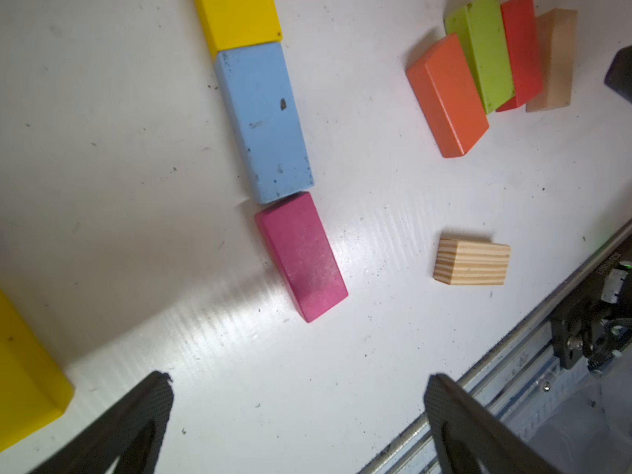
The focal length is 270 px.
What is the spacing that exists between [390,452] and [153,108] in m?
0.259

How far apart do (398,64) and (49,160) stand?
0.176 metres

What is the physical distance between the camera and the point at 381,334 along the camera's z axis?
185 millimetres

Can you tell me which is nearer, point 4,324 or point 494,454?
point 494,454

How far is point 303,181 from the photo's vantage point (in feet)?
0.416

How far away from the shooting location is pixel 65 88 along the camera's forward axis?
94mm

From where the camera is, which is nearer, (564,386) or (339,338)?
(339,338)

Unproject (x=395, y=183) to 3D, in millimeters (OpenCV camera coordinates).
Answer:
(49, -32, 170)

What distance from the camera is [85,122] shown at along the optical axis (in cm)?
9.8

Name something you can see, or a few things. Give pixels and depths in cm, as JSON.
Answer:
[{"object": "yellow block", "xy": [237, 20], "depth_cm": 10.4}, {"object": "pale block", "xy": [552, 61], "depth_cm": 19.5}]

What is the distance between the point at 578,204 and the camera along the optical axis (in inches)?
10.59

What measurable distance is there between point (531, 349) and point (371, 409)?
7.36 inches

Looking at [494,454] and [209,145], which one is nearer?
[494,454]

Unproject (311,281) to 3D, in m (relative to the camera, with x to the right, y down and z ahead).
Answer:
(-0.003, 0.022, 0.139)

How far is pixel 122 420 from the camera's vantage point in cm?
6.7

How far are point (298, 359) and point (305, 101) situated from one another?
0.136 meters

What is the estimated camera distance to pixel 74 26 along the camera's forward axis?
93 mm

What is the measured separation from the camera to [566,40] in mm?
198
